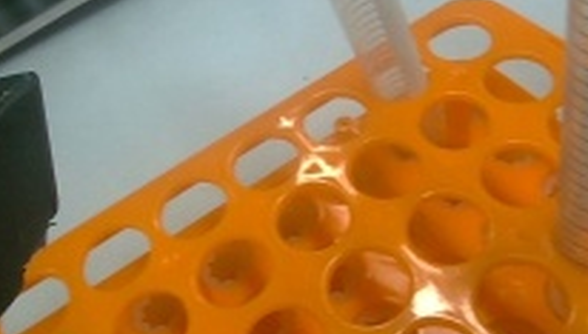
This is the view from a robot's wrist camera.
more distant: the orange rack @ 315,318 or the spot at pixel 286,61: the spot at pixel 286,61
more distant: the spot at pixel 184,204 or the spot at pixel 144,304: the spot at pixel 184,204
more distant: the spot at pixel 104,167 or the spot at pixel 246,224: the spot at pixel 104,167
